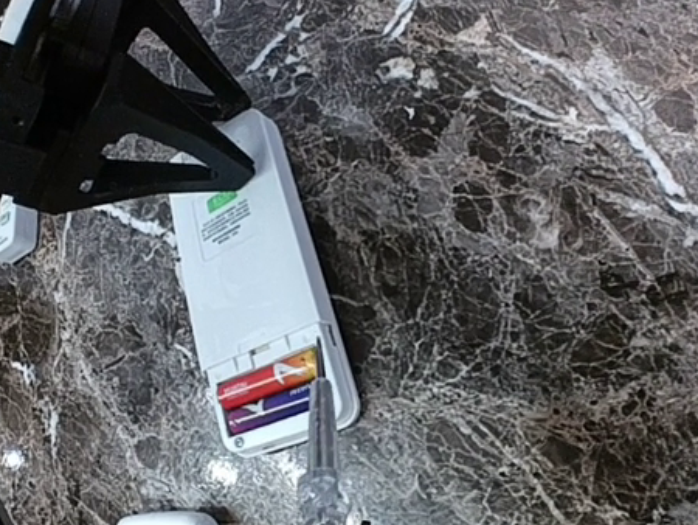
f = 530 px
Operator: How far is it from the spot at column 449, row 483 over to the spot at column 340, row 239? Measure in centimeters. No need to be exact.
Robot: 10 centimeters
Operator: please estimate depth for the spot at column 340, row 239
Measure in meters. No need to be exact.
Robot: 0.20 meters
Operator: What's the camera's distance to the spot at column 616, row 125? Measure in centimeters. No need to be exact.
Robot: 17 centimeters
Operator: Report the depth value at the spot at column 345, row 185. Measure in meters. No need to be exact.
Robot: 0.21 meters
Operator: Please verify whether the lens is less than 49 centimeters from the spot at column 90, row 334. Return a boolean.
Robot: true
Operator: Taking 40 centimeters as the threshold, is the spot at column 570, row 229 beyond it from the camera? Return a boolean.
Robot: false
